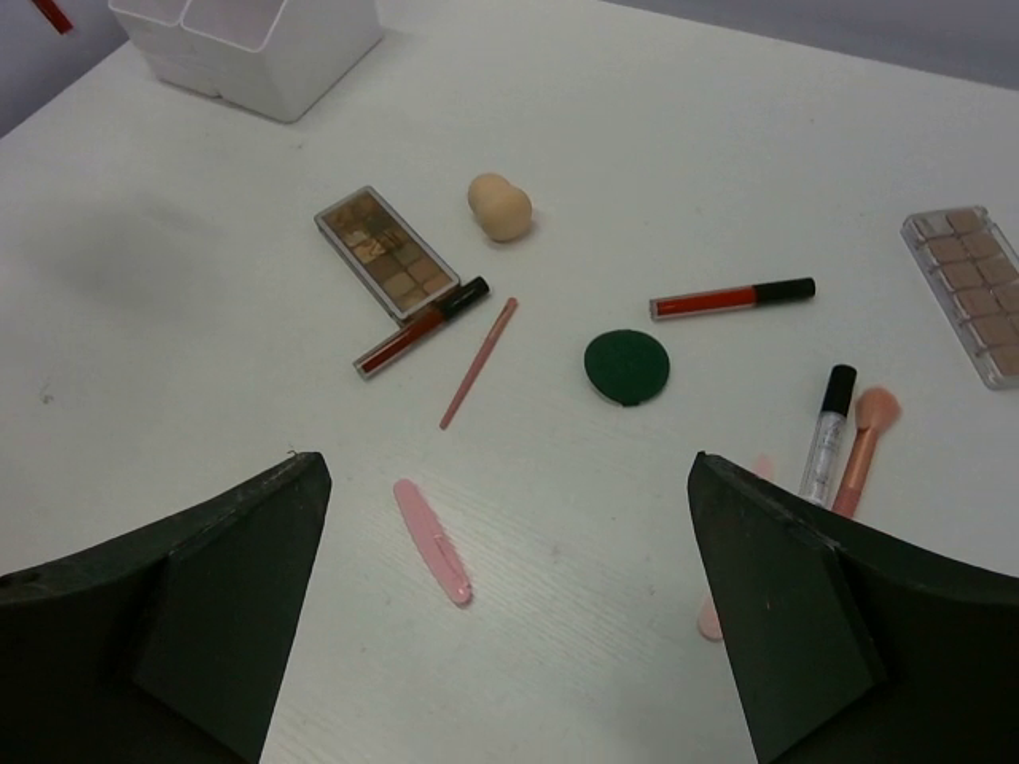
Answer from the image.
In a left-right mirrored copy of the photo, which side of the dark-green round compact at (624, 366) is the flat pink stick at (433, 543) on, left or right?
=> right
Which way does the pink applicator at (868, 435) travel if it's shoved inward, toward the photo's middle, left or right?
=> left
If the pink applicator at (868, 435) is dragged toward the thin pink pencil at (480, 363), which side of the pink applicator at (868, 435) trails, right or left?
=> right
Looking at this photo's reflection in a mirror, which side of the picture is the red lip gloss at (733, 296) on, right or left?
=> left
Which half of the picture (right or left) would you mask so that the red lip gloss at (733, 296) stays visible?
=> left
